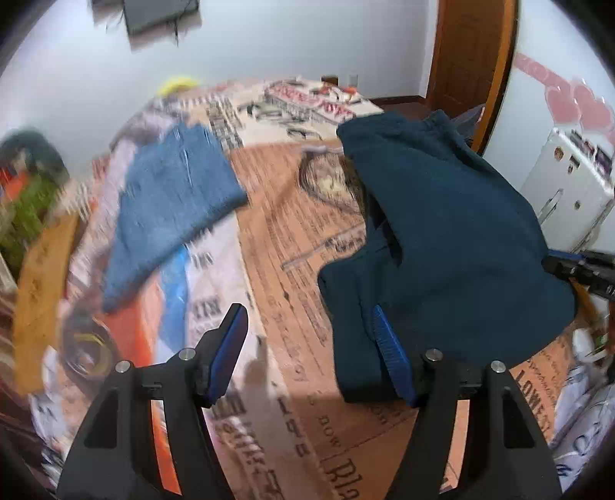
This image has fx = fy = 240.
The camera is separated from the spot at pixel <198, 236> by 0.232 m.
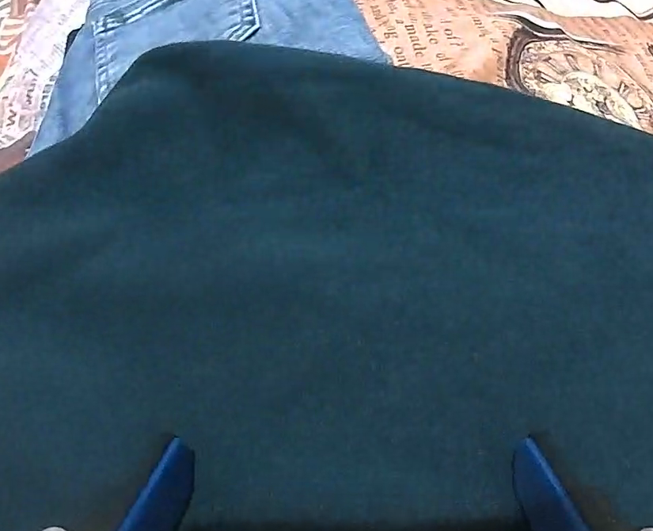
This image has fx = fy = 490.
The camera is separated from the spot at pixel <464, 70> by 0.231 m.
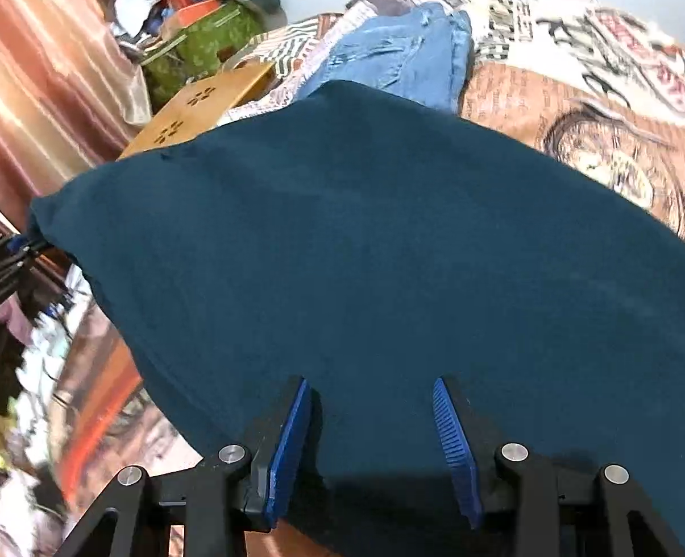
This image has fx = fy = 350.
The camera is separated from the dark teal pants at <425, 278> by 0.149 m.
